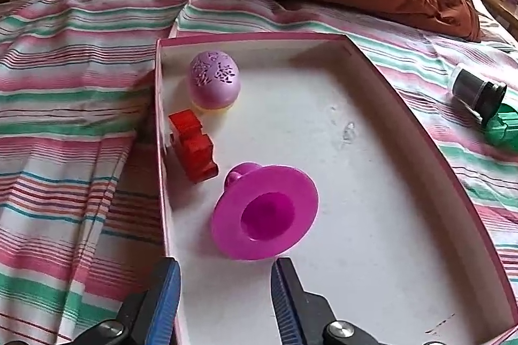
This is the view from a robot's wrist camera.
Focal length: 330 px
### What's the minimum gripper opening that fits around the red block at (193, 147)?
0.022 metres

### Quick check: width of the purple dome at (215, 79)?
0.039 metres

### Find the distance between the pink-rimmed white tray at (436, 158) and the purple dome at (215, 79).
0.166 metres

